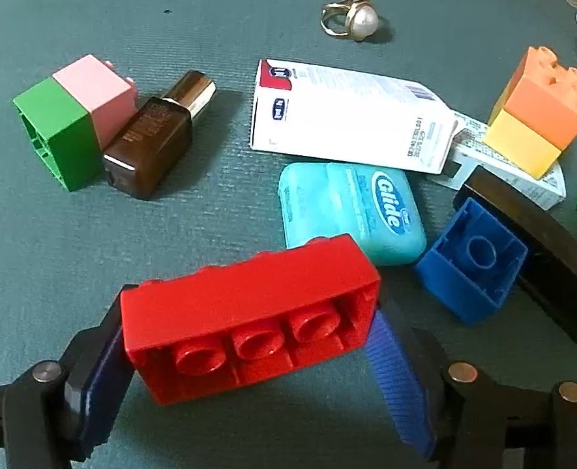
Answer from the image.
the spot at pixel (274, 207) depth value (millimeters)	150
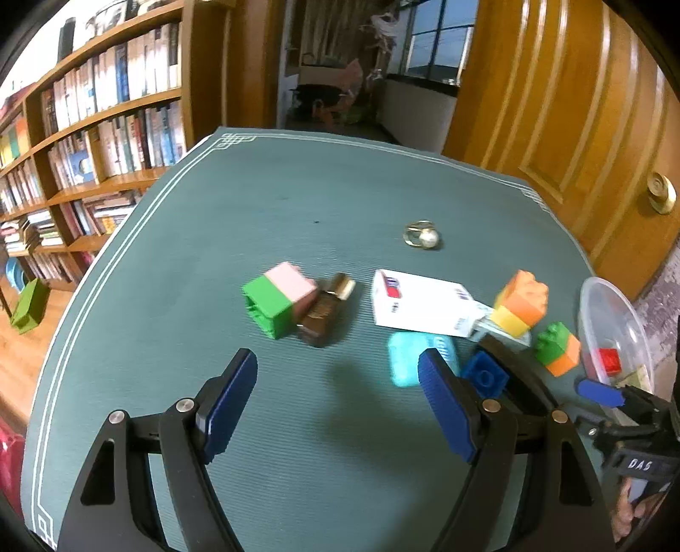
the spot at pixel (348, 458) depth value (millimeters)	133
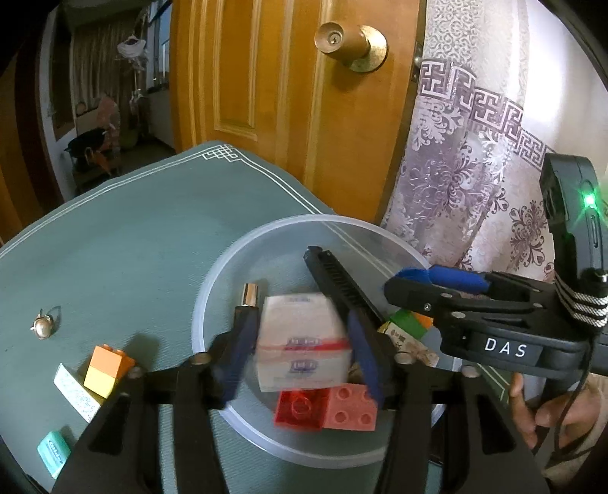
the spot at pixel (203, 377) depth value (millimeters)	67
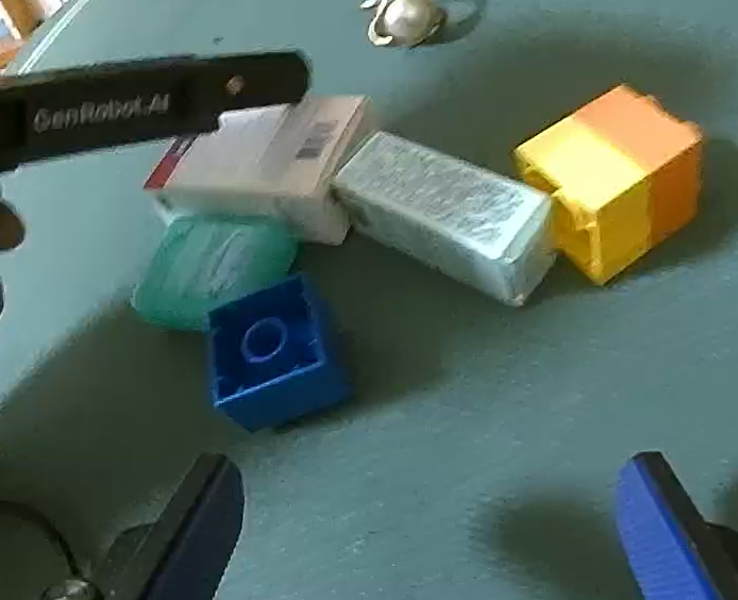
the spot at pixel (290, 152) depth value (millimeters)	197
